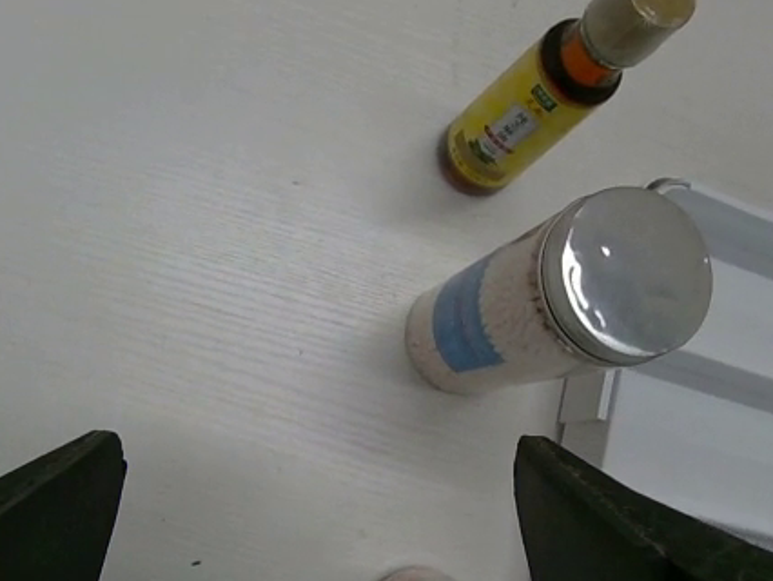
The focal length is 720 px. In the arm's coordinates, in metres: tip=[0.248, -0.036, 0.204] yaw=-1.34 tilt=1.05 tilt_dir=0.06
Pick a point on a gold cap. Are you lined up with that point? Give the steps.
Gold cap: pixel (646, 4)
Where the gripper would land, going straight down: (216, 461)
Error right in the picture ≈ 0.123 m
Error up in the picture ≈ 0.150 m
Picture right, in the arm's axes = (cos(yaw), sin(yaw)) = (cos(-1.34), sin(-1.34)) = (0.229, -0.973)
Picture up, in the arm's axes = (-sin(yaw), cos(yaw)) = (0.973, 0.229)
Move = error right × picture right + error up × picture up = 0.123 × (0.229, -0.973) + 0.150 × (0.973, 0.229) = (0.174, -0.085) m
New position = tip + move = (0.248, -0.036) + (0.174, -0.085) = (0.422, -0.121) m
Distance to move = √(0.174² + (-0.085)²) = 0.194 m
Lined up (within 0.02 m)? 0.194 ≥ 0.02, so no
